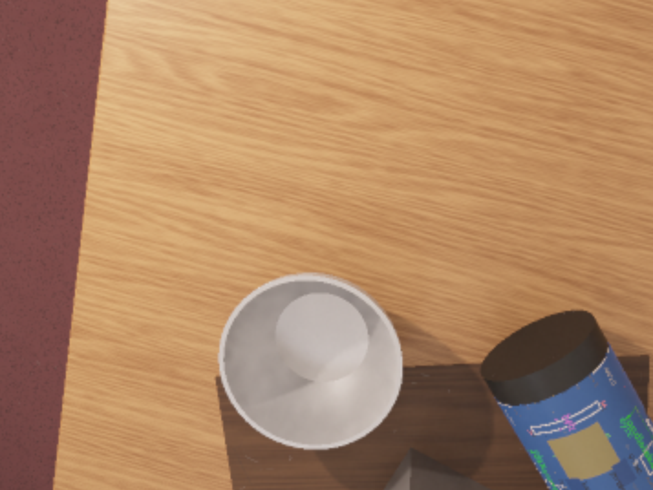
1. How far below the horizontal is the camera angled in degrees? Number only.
77
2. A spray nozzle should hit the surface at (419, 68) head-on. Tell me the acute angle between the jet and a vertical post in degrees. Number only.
0
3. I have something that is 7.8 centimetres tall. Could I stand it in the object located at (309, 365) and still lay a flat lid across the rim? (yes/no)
no
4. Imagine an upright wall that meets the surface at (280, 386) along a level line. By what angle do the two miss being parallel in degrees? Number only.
32
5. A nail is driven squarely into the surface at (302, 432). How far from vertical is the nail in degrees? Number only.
79
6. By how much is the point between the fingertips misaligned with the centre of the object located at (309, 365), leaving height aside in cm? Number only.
6.9
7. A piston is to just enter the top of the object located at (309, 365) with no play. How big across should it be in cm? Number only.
9.0
